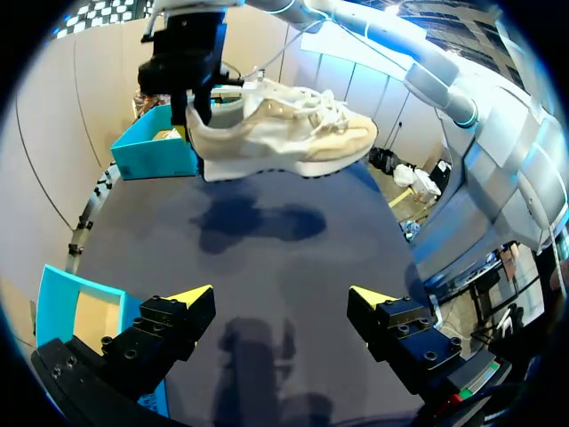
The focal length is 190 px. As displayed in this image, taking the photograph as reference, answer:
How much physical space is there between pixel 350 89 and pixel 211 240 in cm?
227.3

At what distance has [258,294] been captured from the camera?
349 millimetres

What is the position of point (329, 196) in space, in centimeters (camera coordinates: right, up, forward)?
(14.2, 6.7, 56.0)

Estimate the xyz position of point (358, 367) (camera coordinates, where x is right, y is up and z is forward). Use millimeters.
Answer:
(154, -303, 267)

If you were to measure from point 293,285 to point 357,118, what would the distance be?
13.01 inches

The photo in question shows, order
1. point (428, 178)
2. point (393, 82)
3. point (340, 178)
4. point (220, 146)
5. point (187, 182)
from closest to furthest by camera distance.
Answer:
point (220, 146), point (187, 182), point (340, 178), point (393, 82), point (428, 178)

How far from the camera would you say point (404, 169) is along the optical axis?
2.022m

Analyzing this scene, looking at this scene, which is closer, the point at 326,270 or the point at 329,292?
the point at 329,292

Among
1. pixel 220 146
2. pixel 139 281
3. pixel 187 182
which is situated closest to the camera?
pixel 220 146

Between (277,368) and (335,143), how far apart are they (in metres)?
0.382

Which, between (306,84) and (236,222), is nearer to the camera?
(236,222)

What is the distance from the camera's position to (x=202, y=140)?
22.0 centimetres

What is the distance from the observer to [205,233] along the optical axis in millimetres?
417

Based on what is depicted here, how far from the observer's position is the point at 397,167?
2.071 meters

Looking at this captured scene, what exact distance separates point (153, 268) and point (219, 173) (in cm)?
27.5

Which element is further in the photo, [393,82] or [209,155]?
[393,82]

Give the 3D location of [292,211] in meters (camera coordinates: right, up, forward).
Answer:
(0.027, 0.018, 0.499)

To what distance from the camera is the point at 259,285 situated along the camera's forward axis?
363 millimetres

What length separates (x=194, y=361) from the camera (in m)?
0.240

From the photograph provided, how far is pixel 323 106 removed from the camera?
0.221 m

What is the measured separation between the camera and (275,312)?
331 mm

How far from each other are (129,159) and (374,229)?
31.06 inches

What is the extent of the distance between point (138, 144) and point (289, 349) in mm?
640
